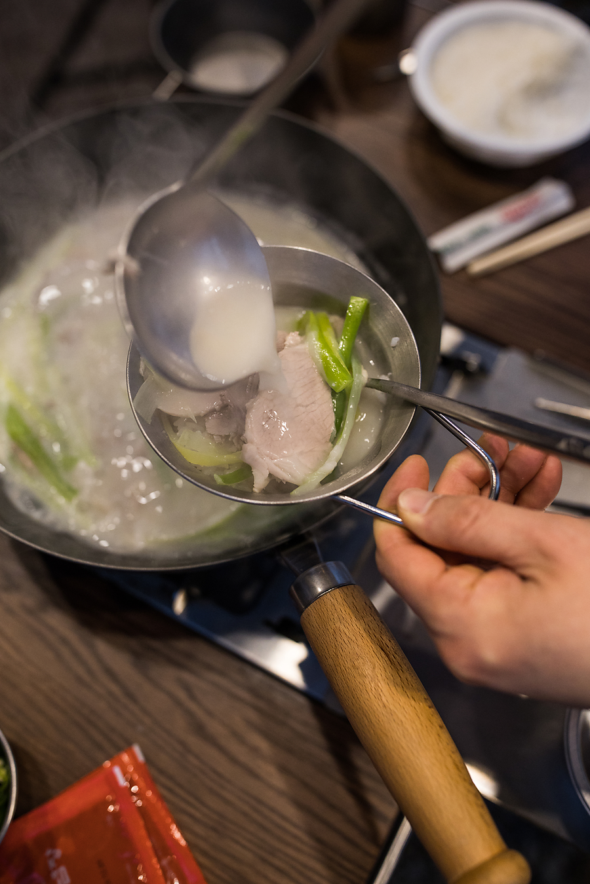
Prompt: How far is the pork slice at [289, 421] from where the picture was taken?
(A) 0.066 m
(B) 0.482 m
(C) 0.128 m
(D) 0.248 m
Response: D

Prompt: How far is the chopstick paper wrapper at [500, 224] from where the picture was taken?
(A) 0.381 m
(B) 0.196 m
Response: A

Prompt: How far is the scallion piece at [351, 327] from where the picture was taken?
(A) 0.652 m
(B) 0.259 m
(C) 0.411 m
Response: B

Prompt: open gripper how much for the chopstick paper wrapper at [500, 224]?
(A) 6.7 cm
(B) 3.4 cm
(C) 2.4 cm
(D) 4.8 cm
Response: C

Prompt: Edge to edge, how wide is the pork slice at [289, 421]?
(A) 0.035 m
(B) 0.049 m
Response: A

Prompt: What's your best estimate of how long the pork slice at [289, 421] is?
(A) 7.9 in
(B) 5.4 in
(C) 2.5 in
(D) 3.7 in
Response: C

